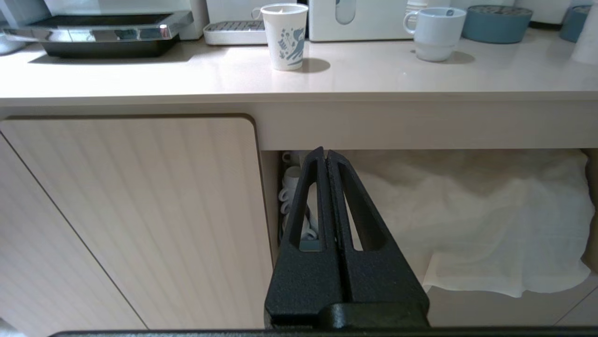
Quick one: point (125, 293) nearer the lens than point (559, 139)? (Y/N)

N

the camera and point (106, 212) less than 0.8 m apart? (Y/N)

Y

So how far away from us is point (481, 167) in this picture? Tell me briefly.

The depth is 0.759 m.

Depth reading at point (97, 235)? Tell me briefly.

0.640 m, roughly.

